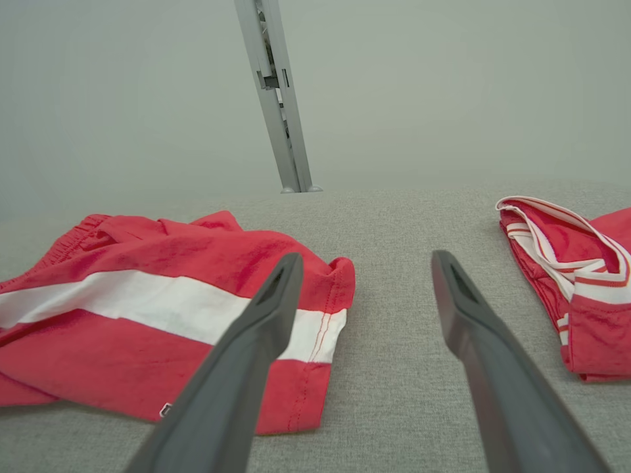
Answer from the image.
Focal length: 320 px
From where this photo was taken, how far away is the spot at pixel 41,263? approx. 280 millimeters
Tell me the distance from the camera to the spot at pixel 529,207. approx. 287 millimeters
What margin of depth does the spot at pixel 25,156 have over the spot at pixel 135,317? approx. 683 millimeters
I want to know how far the spot at pixel 567,213 is from the camera. approx. 260 millimeters
Please report the distance between the lens and the spot at pixel 184,180. approx. 870 millimeters
